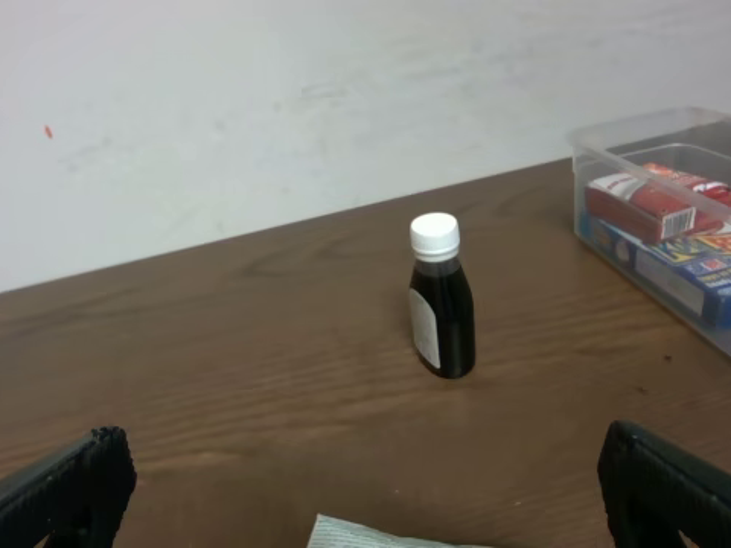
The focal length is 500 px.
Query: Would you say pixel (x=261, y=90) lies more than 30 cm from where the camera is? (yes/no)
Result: yes
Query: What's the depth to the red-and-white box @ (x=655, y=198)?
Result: ~35.0 cm
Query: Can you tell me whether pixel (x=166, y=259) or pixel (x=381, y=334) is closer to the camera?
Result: pixel (x=381, y=334)
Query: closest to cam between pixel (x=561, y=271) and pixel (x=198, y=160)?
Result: pixel (x=561, y=271)
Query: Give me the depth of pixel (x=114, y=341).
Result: ~45.2 cm
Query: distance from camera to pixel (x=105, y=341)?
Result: ~45.5 cm
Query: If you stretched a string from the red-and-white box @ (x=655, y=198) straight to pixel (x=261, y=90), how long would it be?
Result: ~39.7 cm
